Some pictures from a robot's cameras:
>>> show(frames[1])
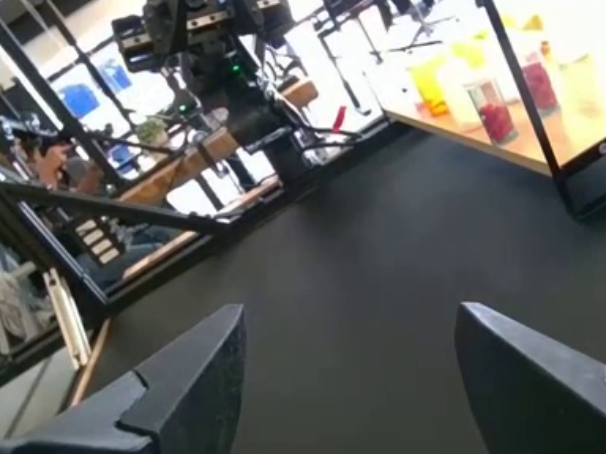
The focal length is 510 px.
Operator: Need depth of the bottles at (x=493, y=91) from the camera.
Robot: 18.5 inches
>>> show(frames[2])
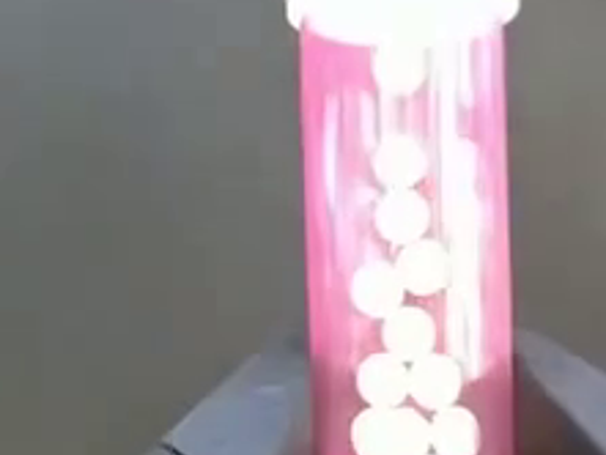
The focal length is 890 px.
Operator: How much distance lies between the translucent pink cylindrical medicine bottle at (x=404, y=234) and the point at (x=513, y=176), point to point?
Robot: 3.8 inches
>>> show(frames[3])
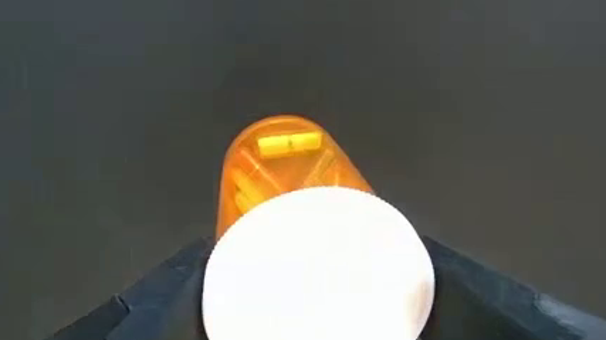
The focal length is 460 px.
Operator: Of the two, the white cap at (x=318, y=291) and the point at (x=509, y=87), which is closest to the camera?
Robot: the white cap at (x=318, y=291)
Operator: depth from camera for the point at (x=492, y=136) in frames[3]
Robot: 7.3 inches
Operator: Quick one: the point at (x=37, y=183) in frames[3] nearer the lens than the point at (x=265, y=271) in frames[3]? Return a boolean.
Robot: false
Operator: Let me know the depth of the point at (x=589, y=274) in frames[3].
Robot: 7.8 inches
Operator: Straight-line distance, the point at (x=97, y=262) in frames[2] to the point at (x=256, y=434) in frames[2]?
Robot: 5.0 inches
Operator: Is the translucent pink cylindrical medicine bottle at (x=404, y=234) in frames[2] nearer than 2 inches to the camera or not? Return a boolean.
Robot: false
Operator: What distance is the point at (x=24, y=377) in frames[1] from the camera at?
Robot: 31.9 inches
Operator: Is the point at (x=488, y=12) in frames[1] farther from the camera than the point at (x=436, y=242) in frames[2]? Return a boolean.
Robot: true
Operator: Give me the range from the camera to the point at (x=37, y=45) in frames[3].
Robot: 7.0 inches
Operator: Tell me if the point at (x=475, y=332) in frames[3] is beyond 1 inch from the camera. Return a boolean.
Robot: true
